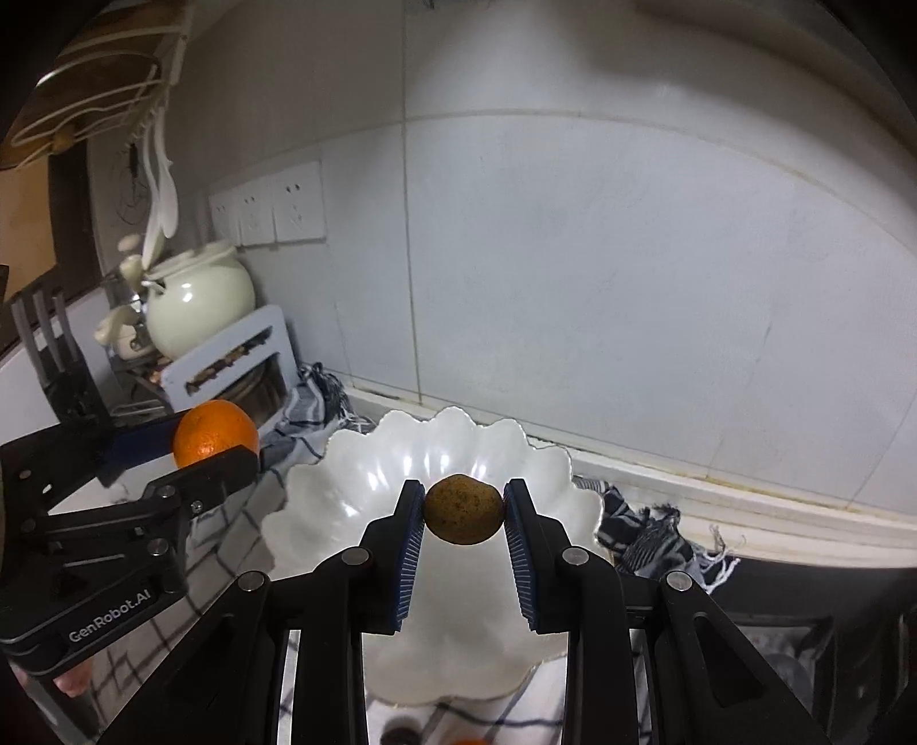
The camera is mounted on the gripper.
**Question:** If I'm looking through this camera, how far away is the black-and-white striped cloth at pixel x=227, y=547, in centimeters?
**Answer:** 28.3 centimeters.

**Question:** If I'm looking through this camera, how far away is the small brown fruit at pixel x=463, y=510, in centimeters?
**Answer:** 10.6 centimeters.

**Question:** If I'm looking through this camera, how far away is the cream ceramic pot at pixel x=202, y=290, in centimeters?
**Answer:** 30.6 centimeters.

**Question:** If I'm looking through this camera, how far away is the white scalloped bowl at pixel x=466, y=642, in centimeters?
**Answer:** 22.6 centimeters.

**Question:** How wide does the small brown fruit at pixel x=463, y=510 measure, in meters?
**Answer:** 0.026 meters.

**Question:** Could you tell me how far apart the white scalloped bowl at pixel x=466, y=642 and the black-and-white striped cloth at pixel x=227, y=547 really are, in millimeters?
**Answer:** 257 millimeters.

